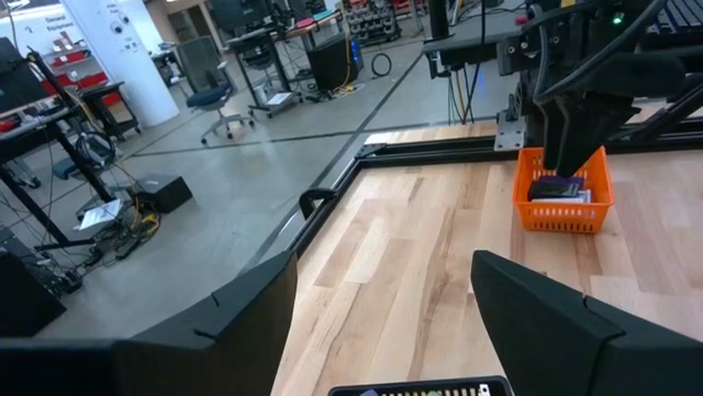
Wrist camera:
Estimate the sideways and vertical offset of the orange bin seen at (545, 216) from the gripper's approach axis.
right 9.4 inches; down 4.7 inches
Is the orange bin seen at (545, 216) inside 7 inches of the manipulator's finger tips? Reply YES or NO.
NO
